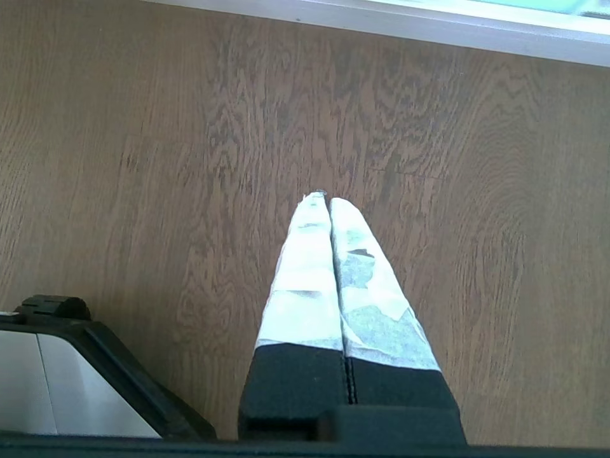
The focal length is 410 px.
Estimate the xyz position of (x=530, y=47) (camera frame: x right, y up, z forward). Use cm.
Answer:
(37.2, 30.0, 68.7)

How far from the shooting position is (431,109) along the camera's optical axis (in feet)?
2.264

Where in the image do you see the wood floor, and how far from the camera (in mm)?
(71,159), 656 mm

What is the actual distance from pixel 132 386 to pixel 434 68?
2.138 feet

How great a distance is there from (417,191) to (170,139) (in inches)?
16.37

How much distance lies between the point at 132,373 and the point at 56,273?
31.4 centimetres

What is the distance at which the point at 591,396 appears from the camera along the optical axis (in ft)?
2.226

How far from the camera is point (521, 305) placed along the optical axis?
2.230ft

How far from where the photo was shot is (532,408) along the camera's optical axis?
67.0 centimetres

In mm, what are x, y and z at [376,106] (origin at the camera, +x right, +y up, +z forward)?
(118, 203, 686)

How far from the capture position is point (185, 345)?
64.3 centimetres

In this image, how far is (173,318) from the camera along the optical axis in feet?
2.117

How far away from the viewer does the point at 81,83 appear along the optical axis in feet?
2.183

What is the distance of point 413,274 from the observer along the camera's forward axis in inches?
26.42

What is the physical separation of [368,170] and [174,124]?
1.081 ft
